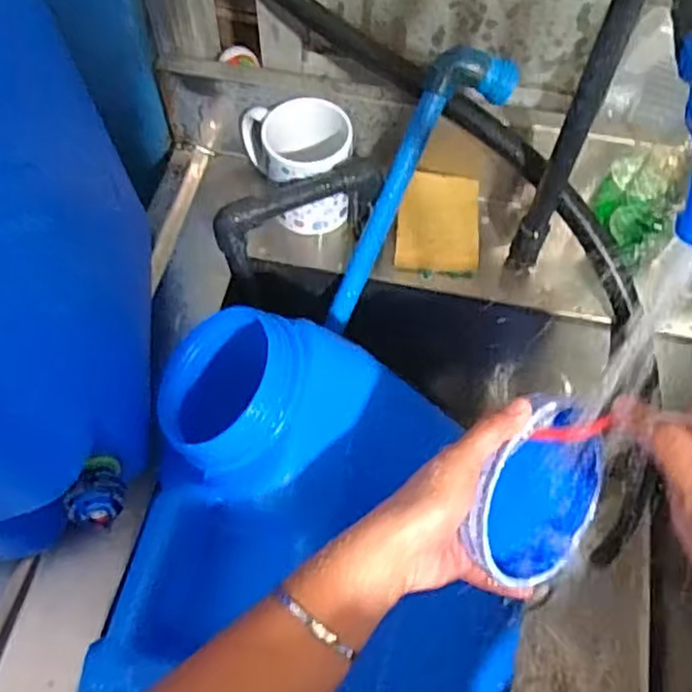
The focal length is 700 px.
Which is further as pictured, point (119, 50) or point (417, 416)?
point (119, 50)

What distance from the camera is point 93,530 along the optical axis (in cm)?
53.3

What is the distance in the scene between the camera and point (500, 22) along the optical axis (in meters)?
0.682

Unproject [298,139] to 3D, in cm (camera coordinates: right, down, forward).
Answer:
(-4.2, -17.9, 60.6)

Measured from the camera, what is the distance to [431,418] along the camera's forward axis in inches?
21.14

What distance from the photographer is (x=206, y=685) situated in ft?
1.088

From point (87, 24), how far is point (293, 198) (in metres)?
0.256

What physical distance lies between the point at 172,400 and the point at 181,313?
5.37 inches

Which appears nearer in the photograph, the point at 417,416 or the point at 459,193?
the point at 417,416

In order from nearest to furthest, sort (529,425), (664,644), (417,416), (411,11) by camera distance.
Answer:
(529,425), (417,416), (411,11), (664,644)

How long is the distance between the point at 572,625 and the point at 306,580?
1.893 feet

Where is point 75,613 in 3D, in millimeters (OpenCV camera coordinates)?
(-198, 195, 511)

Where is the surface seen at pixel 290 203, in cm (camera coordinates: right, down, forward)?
(-4.6, -11.8, 57.7)

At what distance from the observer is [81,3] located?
0.609 meters

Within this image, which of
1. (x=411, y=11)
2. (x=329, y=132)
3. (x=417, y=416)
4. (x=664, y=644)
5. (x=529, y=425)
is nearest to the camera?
(x=529, y=425)

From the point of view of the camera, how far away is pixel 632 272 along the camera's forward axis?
61.0 centimetres

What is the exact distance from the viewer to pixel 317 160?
0.609m

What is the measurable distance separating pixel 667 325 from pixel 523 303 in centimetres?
13.0

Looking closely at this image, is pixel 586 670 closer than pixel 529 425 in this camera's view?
No

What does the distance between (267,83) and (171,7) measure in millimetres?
127

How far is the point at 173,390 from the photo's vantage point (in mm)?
520

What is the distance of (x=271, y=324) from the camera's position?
19.92 inches

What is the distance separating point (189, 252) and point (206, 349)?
18.3 centimetres
